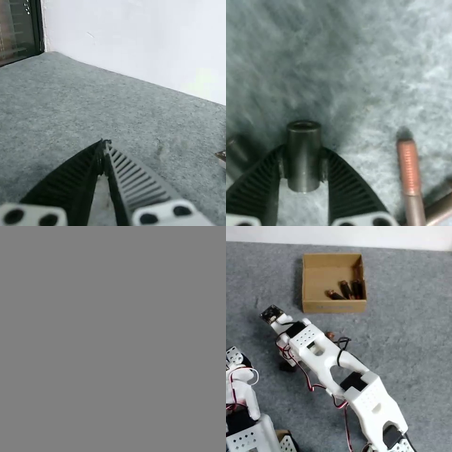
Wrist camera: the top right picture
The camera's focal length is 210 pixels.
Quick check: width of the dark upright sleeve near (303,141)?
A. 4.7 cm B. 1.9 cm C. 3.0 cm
B
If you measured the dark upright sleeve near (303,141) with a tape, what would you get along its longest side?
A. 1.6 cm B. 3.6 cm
B
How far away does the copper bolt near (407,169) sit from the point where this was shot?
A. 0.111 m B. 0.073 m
A
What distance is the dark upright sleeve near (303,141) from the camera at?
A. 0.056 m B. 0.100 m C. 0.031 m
B
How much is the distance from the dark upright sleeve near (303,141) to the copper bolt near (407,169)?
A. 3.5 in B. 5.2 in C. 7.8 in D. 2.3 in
D
